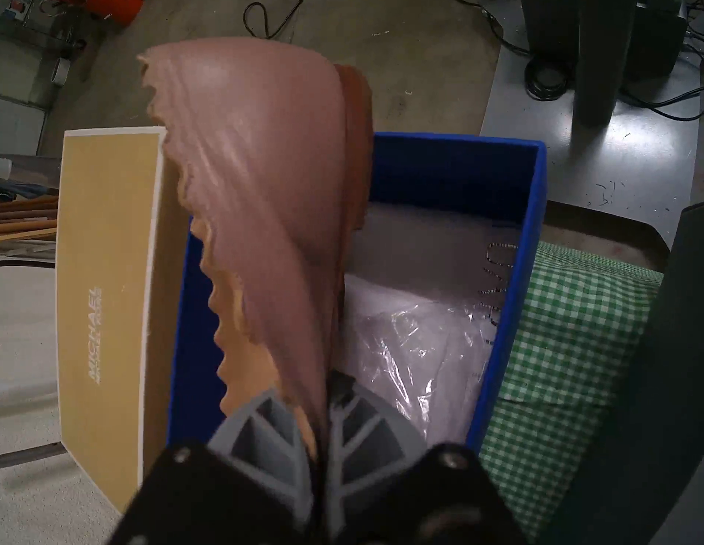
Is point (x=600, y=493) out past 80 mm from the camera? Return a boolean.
true
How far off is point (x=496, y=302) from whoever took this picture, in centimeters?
It's about 18.7 cm away.
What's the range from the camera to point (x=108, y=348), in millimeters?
I'd say 217 mm.
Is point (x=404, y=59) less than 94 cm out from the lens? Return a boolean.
false
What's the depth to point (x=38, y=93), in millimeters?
Close to 2644 mm.
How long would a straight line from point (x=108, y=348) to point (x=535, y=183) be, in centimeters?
Roughly 25.7 cm.
